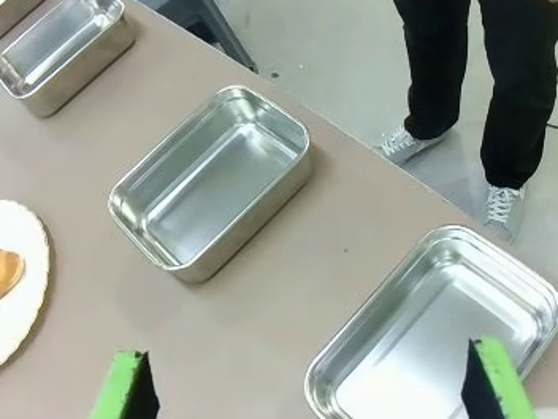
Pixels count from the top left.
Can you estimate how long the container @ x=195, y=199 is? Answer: Roughly 18.9 cm at its longest.
